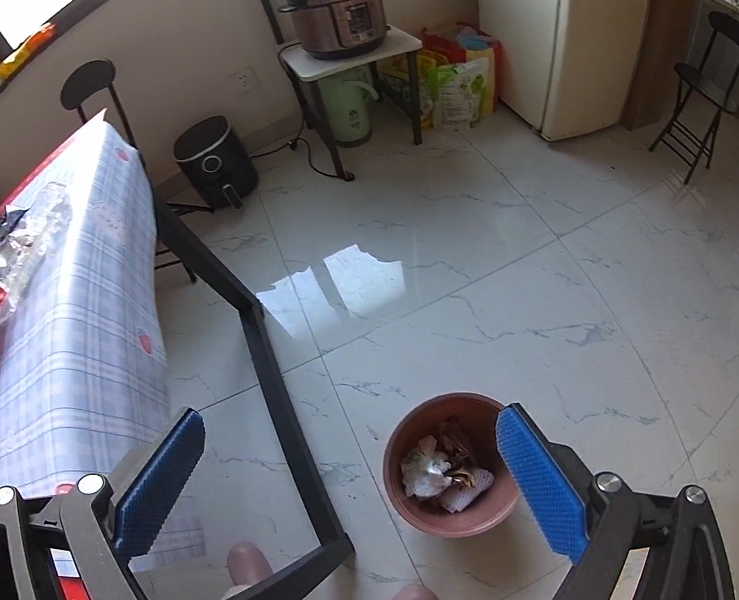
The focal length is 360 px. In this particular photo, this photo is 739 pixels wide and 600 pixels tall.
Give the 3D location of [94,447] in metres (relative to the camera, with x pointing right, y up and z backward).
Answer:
(-0.203, -0.111, -0.195)

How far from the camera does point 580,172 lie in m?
1.10

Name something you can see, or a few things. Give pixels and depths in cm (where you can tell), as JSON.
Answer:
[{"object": "black air fryer", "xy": [215, 161], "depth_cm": 108.7}, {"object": "fridge", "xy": [585, 20]}, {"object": "brown trash bin", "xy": [453, 519], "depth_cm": 59.0}, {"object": "cooker stand", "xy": [396, 45], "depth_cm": 88.5}]

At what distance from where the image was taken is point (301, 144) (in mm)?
1363

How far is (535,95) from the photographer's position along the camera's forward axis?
1.07 meters

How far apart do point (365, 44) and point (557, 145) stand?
0.82 meters

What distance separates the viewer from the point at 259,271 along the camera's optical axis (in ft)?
3.65

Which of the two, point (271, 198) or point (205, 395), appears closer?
point (205, 395)

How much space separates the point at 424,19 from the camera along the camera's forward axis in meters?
1.14

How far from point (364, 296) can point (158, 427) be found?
0.76 m

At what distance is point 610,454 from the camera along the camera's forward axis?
2.322 ft

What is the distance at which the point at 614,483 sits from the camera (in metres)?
0.06

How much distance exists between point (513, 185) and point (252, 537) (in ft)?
4.36

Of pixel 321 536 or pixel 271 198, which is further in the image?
pixel 271 198

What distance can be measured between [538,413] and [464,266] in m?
0.46

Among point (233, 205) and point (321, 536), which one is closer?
point (321, 536)

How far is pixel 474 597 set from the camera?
0.61 metres

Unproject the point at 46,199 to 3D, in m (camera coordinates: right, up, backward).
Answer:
(-0.438, 0.140, -0.330)
